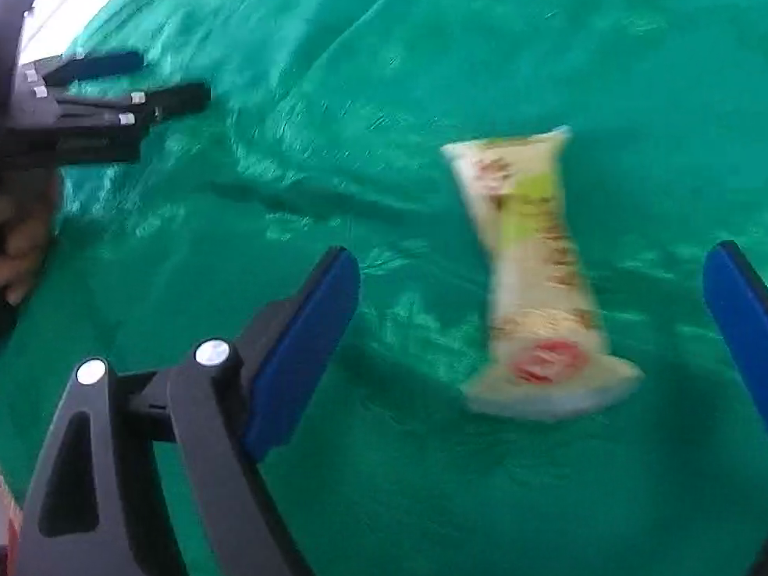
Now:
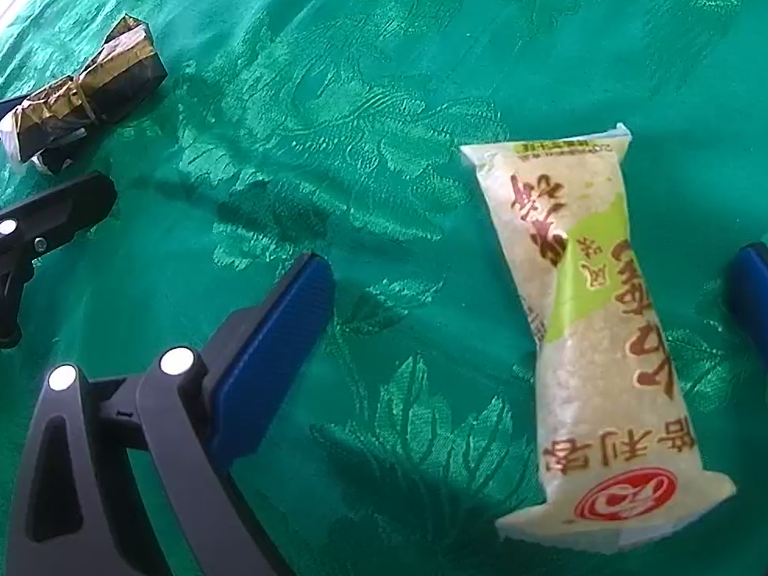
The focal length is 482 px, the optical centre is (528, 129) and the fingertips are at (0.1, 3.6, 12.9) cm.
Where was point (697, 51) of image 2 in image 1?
[630, 67]
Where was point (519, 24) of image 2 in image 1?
[491, 56]
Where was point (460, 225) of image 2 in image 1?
[444, 201]
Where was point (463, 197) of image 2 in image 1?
[446, 181]
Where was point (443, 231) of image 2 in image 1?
[432, 205]
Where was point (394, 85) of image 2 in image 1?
[396, 108]
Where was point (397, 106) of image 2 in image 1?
[399, 122]
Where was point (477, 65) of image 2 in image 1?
[458, 89]
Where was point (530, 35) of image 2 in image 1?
[499, 63]
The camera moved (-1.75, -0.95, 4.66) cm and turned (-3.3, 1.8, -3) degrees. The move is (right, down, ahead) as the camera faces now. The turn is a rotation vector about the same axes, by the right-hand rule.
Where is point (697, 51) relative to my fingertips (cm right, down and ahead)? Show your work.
In image 1: (630, 67)
Lens distortion: too large to triangulate
Depth by eye ≈ 14.6 cm
Right of the camera ≈ 5.4 cm
Down from the camera ≈ -2.5 cm
Offset = (right, down, depth) - fingertips = (5.4, -2.5, 14.6) - (0.1, 3.6, 12.9) = (5.3, -6.1, 1.7) cm
Between the fingers? no
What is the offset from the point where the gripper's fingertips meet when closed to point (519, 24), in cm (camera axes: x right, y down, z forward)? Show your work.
In image 1: (491, 56)
Lens distortion: small
With the camera's turn undone = (491, 56) rotated by (3.3, -1.8, 3) degrees = (480, 25)
Shift in x = 480 - 519 = -39 px
Pixels from centre = 480 - 528 = -48 px
Depth = (focal length × move right - pixels from centre × move ahead) / shift = (482 × (-1.75) - (-48) × 4.66) / (-39) = (-843.5 - (-223.68)) / (-39) = -619.82 / (-39) = 15.9 cm
Right of the camera = (x - centre x) × depth / focal length = (519 - 528) × 15.9 / 482 = -0.3 cm
Down from the camera = (y - centre y) × depth / focal length = (24 - 129) × 15.9 / 482 = -3.5 cm
Offset = (right, down, depth) - fingertips = (-0.3, -3.5, 15.9) - (0.1, 3.6, 12.9) = (-0.4, -7.1, 3.0) cm
Between the fingers? no
